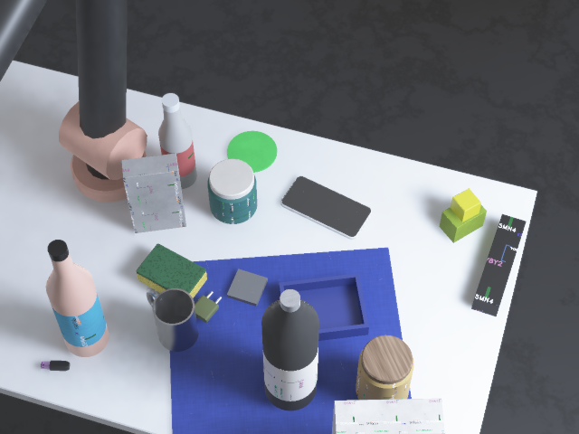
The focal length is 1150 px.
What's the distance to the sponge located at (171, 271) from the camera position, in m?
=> 2.02m.
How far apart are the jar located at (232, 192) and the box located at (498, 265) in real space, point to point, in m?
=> 0.49m.
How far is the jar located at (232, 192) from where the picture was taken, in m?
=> 2.04m.
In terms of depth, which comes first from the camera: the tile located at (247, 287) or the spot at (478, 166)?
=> The tile located at (247, 287).
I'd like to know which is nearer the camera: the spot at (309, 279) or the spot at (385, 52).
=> The spot at (309, 279).
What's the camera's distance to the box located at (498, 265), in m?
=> 2.02m.
